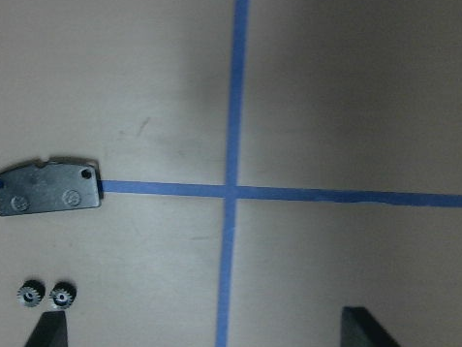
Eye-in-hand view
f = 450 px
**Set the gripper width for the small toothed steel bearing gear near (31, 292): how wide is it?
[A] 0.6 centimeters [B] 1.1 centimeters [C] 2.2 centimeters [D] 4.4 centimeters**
[C]

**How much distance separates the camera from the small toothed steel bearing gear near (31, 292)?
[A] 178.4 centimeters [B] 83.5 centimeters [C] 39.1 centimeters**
[C]

